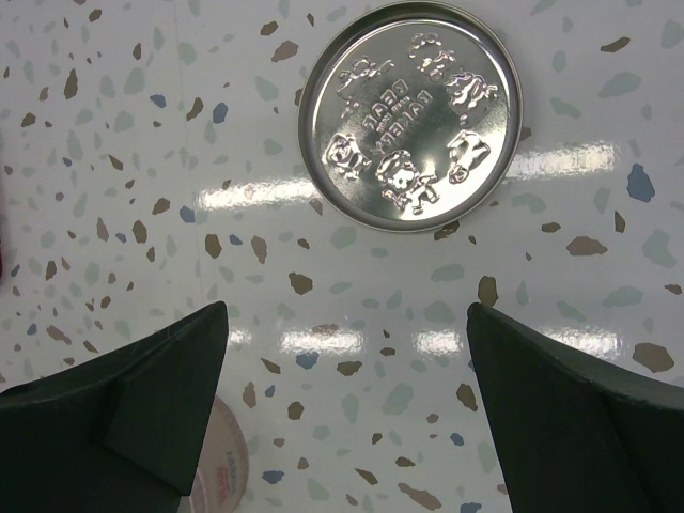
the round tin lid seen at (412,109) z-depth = 26.3 cm
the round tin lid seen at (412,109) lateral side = Right
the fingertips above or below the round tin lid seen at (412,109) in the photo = Below
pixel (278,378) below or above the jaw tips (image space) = Below
